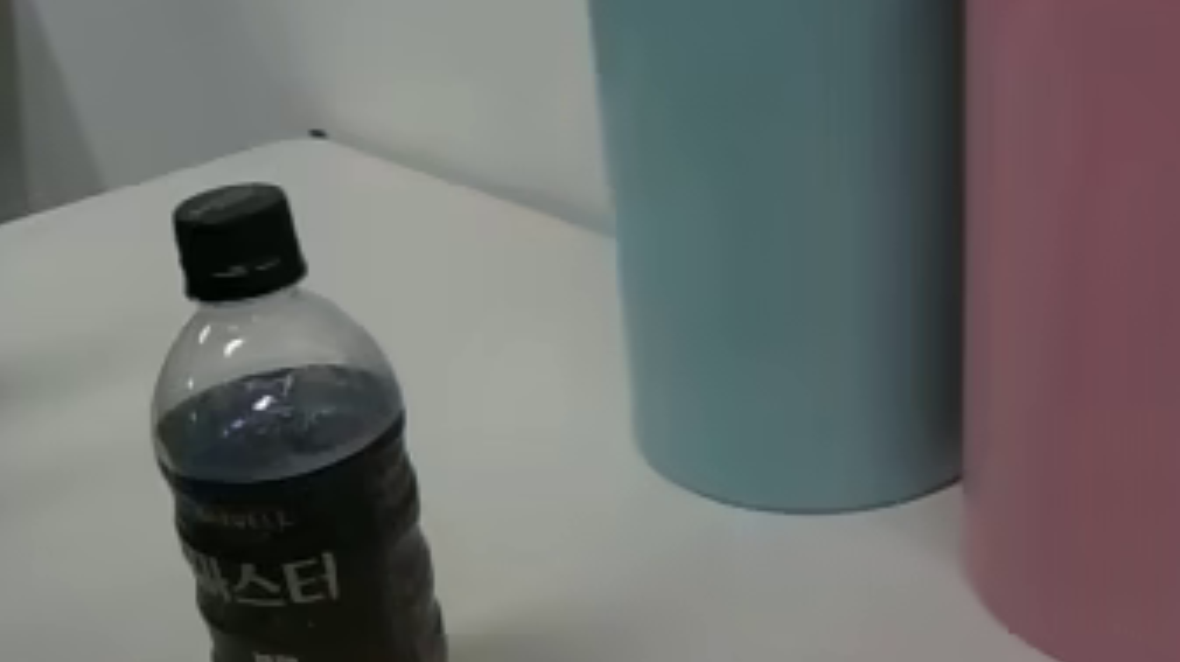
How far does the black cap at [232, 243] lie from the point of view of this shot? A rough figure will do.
0.34 m
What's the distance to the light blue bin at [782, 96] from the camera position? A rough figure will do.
0.45 m
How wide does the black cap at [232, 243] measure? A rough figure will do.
0.03 m
